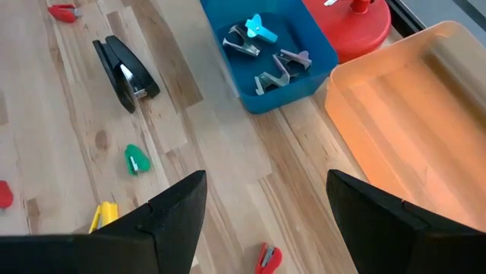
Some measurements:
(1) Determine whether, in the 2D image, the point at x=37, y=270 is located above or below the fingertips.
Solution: The point at x=37, y=270 appears below the fingertips in the 2D image.
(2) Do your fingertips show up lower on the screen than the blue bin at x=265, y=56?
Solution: Yes.
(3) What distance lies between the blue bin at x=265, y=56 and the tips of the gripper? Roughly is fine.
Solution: It's 30 cm.
